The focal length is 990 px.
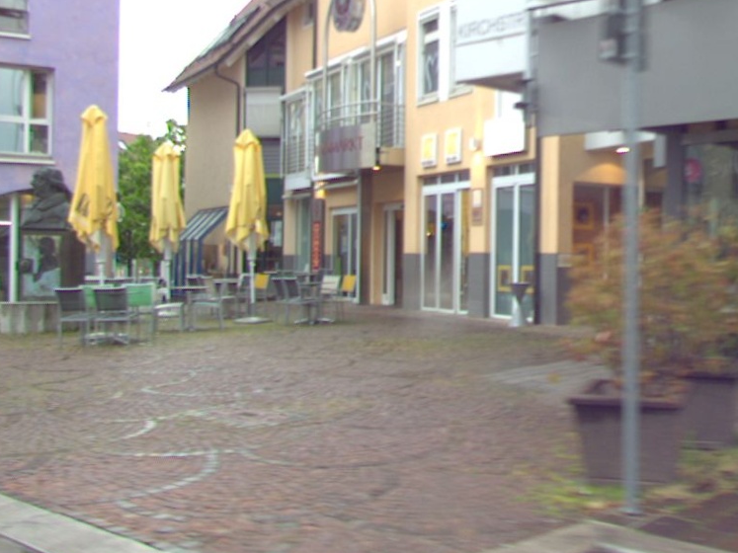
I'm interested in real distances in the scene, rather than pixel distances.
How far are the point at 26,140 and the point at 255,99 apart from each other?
29.2 ft

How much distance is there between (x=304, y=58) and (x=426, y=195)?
37.5ft

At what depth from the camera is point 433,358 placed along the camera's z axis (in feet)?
40.2

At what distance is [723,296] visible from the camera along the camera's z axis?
18.4ft

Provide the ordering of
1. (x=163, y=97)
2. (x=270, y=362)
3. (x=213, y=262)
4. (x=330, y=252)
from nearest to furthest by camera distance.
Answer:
(x=270, y=362), (x=330, y=252), (x=213, y=262), (x=163, y=97)

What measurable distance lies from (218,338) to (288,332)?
1.48 meters

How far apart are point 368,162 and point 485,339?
743 centimetres

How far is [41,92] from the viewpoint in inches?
1007

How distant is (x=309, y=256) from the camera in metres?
30.5

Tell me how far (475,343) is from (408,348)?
1098 millimetres

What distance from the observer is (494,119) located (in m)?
18.4

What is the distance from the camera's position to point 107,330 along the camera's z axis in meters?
15.3

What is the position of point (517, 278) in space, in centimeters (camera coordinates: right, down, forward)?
(272, 4, 1789)

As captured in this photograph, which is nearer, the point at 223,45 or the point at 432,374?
the point at 432,374

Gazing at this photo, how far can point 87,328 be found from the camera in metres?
15.5

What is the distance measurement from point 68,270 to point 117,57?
912 centimetres

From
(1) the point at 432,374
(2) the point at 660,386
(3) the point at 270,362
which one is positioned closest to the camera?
(2) the point at 660,386

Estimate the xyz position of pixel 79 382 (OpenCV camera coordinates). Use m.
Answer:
(-3.07, 1.10, 11.43)

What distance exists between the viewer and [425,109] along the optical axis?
21.0 meters

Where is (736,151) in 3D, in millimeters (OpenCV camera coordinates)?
(4153, -1369, 10628)

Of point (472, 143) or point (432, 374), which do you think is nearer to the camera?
point (432, 374)

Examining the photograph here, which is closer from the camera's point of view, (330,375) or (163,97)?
(330,375)

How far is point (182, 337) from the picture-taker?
1677 centimetres
